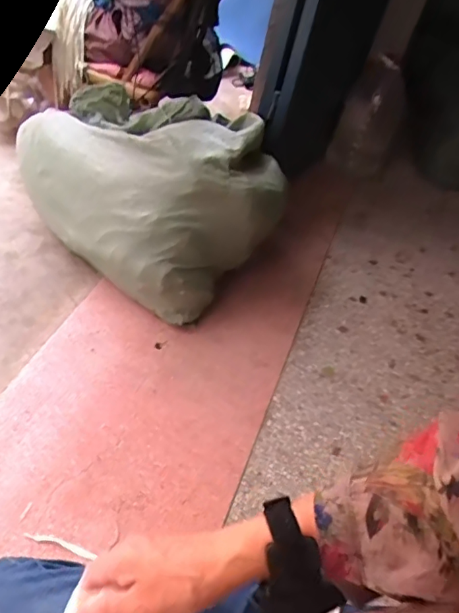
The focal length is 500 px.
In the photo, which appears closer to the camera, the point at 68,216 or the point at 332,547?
the point at 332,547

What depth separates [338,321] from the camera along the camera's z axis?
137.2 centimetres

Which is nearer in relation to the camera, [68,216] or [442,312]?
[68,216]

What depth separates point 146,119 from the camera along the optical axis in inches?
48.44

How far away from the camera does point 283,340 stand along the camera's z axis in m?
1.279

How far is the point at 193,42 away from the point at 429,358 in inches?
44.30

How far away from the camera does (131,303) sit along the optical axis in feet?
3.998

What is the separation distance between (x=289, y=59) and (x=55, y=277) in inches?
30.88

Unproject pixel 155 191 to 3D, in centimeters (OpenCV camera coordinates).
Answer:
(-15.8, -24.5, 106.3)

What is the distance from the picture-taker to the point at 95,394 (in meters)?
1.049

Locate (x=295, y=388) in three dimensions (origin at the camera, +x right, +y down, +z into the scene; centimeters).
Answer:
(15.4, 19.3, 116.7)

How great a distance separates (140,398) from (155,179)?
1.517 ft

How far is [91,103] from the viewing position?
1.375m

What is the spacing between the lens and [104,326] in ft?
3.833

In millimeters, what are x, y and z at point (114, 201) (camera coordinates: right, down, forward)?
(-251, -229, 1091)

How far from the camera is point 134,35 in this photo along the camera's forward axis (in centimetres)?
144.9

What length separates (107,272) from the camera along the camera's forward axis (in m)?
1.182

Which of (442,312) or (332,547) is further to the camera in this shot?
(442,312)

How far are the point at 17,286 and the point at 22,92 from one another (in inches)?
33.55

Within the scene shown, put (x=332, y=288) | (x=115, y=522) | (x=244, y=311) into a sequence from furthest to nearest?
(x=332, y=288) → (x=244, y=311) → (x=115, y=522)

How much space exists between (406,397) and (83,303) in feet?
2.686

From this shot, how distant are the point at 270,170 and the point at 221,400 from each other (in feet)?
1.814

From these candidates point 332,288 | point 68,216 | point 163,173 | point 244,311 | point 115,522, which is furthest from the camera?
point 332,288
